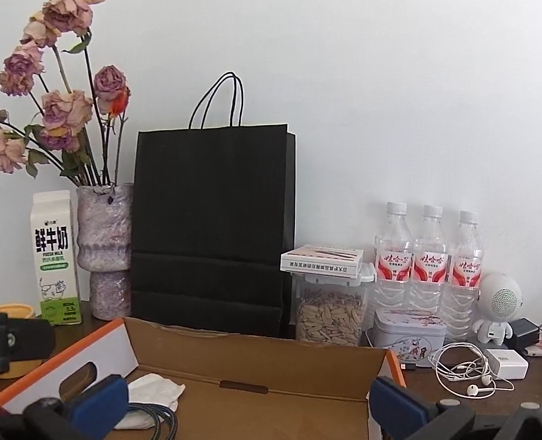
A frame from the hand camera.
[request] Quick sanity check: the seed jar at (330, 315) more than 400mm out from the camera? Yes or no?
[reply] Yes.
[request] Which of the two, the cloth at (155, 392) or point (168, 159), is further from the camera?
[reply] Point (168, 159).
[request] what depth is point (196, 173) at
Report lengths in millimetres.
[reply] 556mm.
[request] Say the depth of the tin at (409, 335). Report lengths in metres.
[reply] 0.480m.
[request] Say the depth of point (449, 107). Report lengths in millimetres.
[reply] 575mm.
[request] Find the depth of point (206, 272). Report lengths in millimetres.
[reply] 556mm.
